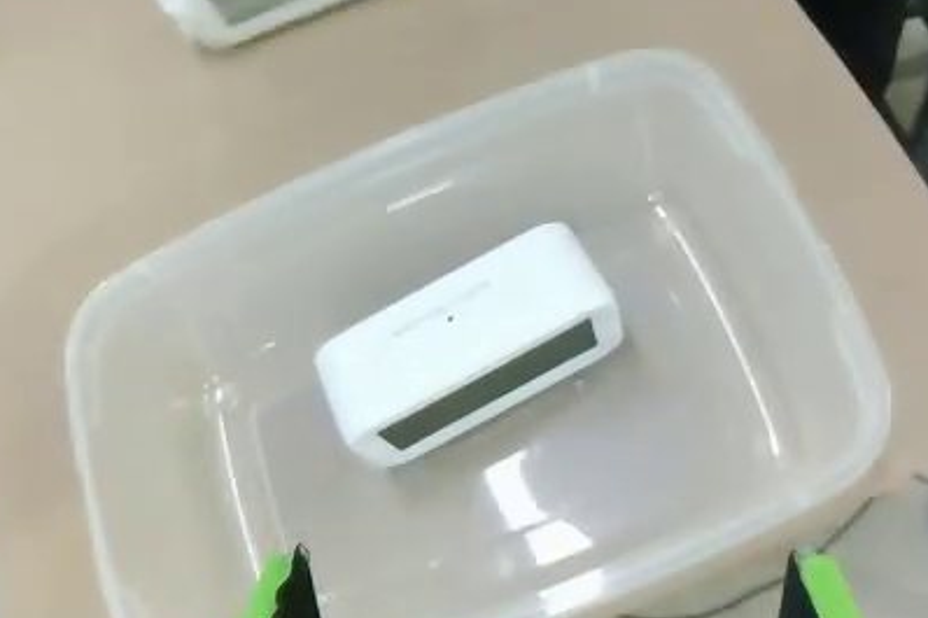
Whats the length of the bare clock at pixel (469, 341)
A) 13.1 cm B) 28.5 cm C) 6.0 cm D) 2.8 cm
A
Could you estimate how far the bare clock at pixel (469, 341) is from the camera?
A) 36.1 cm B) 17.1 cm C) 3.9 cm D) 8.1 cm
A
